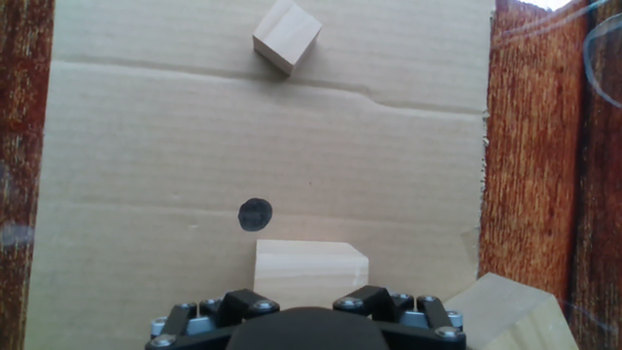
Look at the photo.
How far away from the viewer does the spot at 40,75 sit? 0.275 m
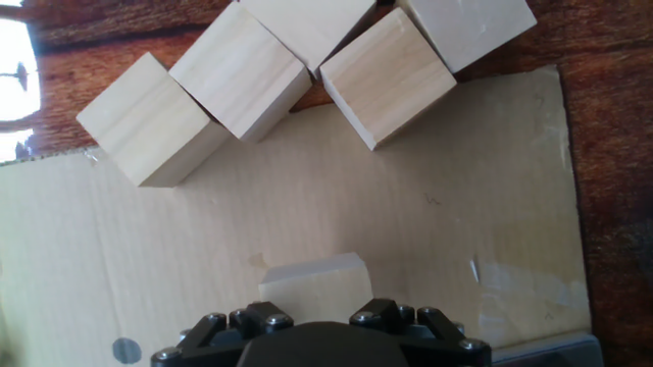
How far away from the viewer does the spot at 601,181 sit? 0.345 m
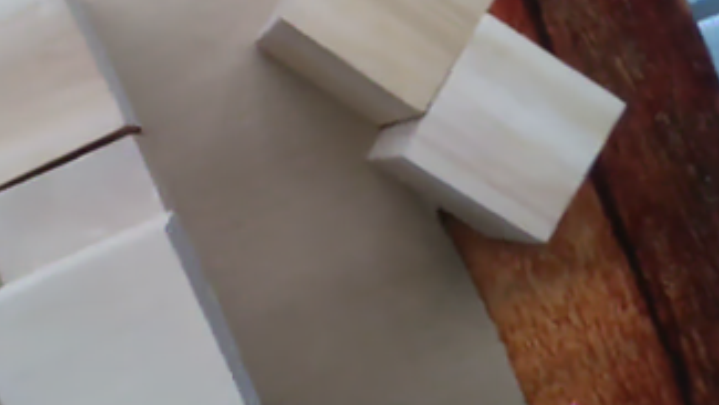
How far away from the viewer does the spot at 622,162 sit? 0.423 m
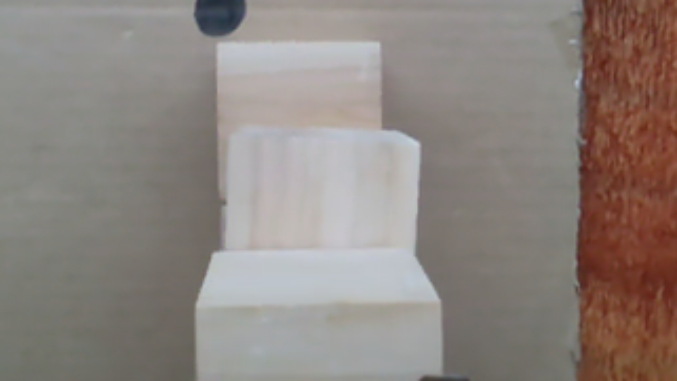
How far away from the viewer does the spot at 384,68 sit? 0.405 m
